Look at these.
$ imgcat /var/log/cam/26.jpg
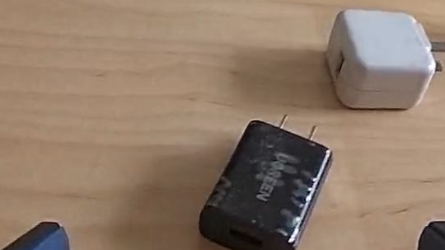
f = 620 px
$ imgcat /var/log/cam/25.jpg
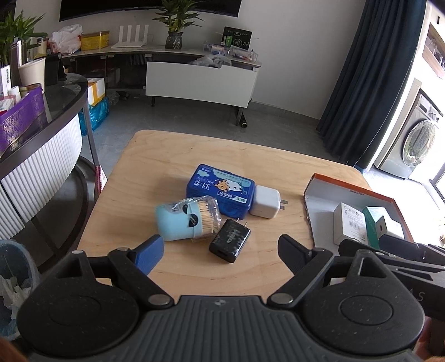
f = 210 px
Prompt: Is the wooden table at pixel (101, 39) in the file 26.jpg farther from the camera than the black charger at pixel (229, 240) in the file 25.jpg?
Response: yes

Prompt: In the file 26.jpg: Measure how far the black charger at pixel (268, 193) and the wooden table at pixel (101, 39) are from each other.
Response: 10.3 centimeters

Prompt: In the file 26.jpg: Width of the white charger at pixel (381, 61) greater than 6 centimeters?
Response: no

